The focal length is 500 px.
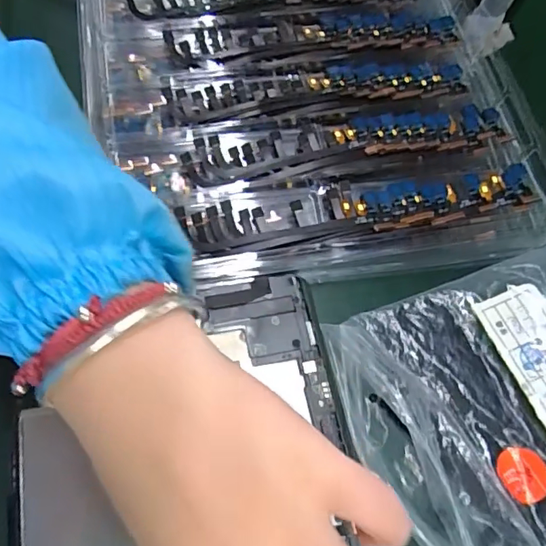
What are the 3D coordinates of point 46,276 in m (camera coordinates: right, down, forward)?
(-0.066, 0.001, 0.142)

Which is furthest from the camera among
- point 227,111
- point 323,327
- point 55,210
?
point 227,111

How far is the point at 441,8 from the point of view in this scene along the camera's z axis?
0.336 meters

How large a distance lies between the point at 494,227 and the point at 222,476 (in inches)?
8.49

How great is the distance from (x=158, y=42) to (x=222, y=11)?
0.047 metres

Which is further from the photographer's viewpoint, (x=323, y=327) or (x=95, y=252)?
(x=323, y=327)

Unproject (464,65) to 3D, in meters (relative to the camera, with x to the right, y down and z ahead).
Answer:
(0.124, -0.136, 0.327)

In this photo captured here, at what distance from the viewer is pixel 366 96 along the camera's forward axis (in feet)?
1.014

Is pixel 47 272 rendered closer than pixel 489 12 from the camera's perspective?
Yes

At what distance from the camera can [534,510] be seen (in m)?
0.255

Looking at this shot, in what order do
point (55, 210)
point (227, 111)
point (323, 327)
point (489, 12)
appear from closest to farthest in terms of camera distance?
point (55, 210) < point (323, 327) < point (227, 111) < point (489, 12)

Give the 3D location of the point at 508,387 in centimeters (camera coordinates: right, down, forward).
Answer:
(12.0, 5.8, 26.9)

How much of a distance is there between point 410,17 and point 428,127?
0.088m

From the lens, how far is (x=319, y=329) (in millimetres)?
261

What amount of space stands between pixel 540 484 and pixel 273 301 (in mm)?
155

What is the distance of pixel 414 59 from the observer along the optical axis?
322 mm

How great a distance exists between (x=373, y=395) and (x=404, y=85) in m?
0.192

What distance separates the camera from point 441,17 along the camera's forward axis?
0.335 metres

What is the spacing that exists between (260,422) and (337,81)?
0.762ft

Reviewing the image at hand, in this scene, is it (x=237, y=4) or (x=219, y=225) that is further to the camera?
(x=237, y=4)

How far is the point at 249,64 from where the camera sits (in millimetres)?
310

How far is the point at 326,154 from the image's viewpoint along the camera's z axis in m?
0.293

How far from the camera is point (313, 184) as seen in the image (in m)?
0.288
